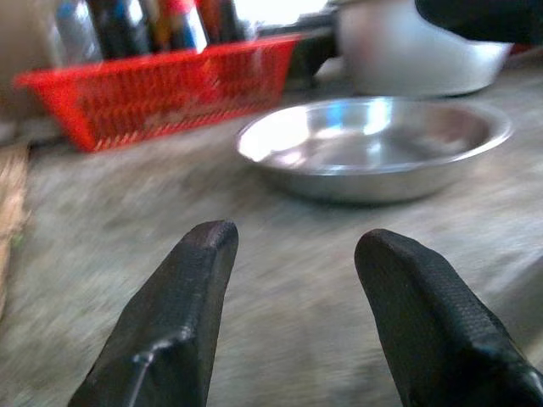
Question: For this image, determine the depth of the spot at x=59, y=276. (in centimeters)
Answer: The depth is 16.9 cm.

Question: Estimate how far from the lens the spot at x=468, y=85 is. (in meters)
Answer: The depth is 0.397 m.

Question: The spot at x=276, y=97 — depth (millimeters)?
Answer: The depth is 461 mm.

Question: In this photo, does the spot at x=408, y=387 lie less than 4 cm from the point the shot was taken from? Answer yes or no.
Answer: No.

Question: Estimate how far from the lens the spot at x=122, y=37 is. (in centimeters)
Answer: Its depth is about 37.7 cm.

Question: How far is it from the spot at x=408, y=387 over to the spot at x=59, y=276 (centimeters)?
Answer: Just about 16.5 cm.

